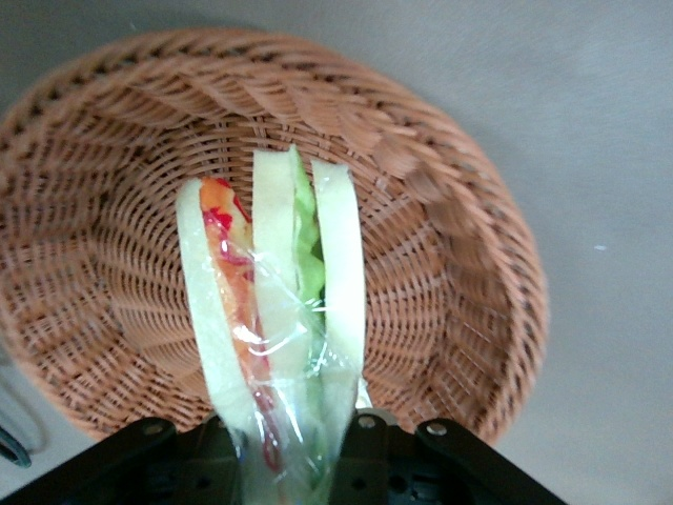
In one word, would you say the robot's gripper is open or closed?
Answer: Closed
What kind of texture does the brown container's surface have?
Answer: A woven wicker texture
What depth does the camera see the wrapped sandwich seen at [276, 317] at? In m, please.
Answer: 0.112 m
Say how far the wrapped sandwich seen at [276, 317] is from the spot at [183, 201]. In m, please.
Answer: 0.043 m
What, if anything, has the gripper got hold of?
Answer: It is holding a sandwich in clear plastic wrap.
